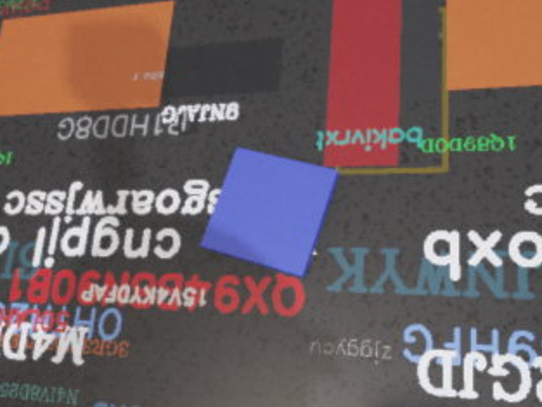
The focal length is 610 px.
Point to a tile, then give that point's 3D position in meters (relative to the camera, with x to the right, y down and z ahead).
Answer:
(271,212), at (0.000, 0.004, 0.265)

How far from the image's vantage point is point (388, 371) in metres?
0.24

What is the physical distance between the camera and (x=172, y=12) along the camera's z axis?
1.048 feet

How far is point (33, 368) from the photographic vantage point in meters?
0.27

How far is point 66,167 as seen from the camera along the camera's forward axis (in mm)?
304
